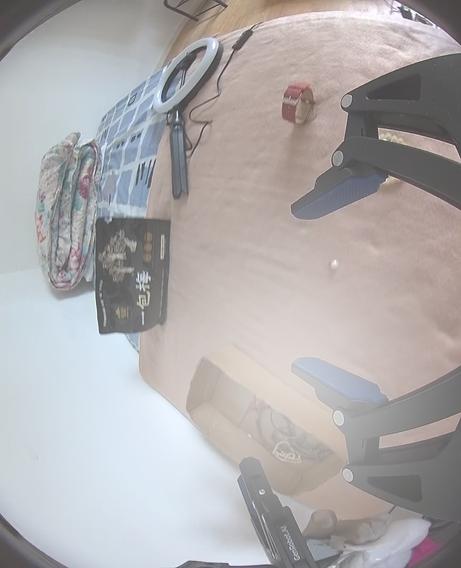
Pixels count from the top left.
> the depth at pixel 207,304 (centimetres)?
Looks like 37.5 cm.
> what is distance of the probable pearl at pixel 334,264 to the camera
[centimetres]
It's 22.5 cm away.
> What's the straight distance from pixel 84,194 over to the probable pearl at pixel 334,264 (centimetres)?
103.9 cm
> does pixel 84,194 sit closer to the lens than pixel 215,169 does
no
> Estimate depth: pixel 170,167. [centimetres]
Close to 39.3 cm.
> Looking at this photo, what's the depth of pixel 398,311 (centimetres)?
I'd say 18.4 cm.
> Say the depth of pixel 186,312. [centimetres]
Approximately 41.6 cm.
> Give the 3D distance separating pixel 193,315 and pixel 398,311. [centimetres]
Close to 33.5 cm.
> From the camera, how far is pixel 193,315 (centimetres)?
It's roughly 40.4 cm from the lens.
